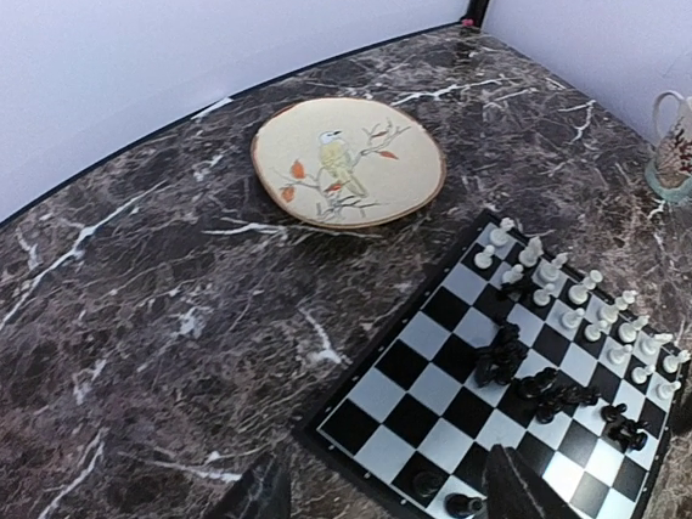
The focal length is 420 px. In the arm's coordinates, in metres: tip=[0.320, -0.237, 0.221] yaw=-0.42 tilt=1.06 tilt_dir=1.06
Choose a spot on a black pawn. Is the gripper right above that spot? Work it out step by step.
Black pawn: pixel (460, 505)
Going straight down, the gripper lands at: (341, 502)
Offset right in the picture ≈ 0.081 m
Offset up in the picture ≈ -0.004 m
Picture right, in the arm's axes = (cos(yaw), sin(yaw)) = (cos(-0.42), sin(-0.42)) = (0.913, -0.408)
Picture up, in the arm's axes = (-sin(yaw), cos(yaw)) = (0.408, 0.913)
Move = offset right × picture right + offset up × picture up = 0.081 × (0.913, -0.408) + (-0.004) × (0.408, 0.913) = (0.072, -0.037) m
Goal = tip + move = (0.320, -0.237) + (0.072, -0.037) = (0.392, -0.274) m
Distance to move = √(0.072² + (-0.037)²) = 0.081 m
Lined up (within 0.02 m)? 0.081 ≥ 0.02, so no
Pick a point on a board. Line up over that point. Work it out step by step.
Board: pixel (406, 413)
Going straight down, the gripper lands at: (341, 502)
Offset right in the picture ≈ 0.044 m
Offset up in the picture ≈ 0.065 m
Picture right, in the arm's axes = (cos(yaw), sin(yaw)) = (cos(-0.42), sin(-0.42)) = (0.913, -0.408)
Picture up, in the arm's axes = (-sin(yaw), cos(yaw)) = (0.408, 0.913)
Move = offset right × picture right + offset up × picture up = 0.044 × (0.913, -0.408) + 0.065 × (0.408, 0.913) = (0.067, 0.041) m
Goal = tip + move = (0.320, -0.237) + (0.067, 0.041) = (0.387, -0.196) m
Distance to move = √(0.067² + 0.041²) = 0.079 m
Lined up to begin with (within 0.02 m)? 0.079 ≥ 0.02, so no
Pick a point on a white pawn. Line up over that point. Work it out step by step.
White pawn: pixel (541, 297)
Going straight down, the gripper lands at: (341, 502)
Offset right in the picture ≈ 0.173 m
Offset up in the picture ≈ 0.167 m
Picture right, in the arm's axes = (cos(yaw), sin(yaw)) = (cos(-0.42), sin(-0.42)) = (0.913, -0.408)
Picture up, in the arm's axes = (-sin(yaw), cos(yaw)) = (0.408, 0.913)
Move = offset right × picture right + offset up × picture up = 0.173 × (0.913, -0.408) + 0.167 × (0.408, 0.913) = (0.226, 0.082) m
Goal = tip + move = (0.320, -0.237) + (0.226, 0.082) = (0.546, -0.155) m
Distance to move = √(0.226² + 0.082²) = 0.240 m
Lined up to begin with (within 0.02 m)? 0.240 ≥ 0.02, so no
